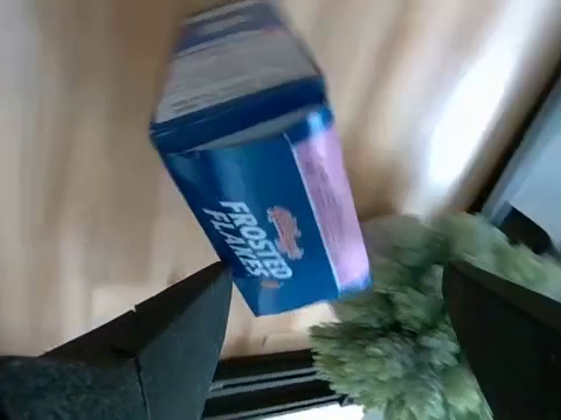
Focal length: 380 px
Operator question: how far should I jog the arm left/right and up/down to center on the box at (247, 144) in cm? Tell me briefly.
Answer: Approximately 2.3 centimeters to the left and 4.0 centimeters up.
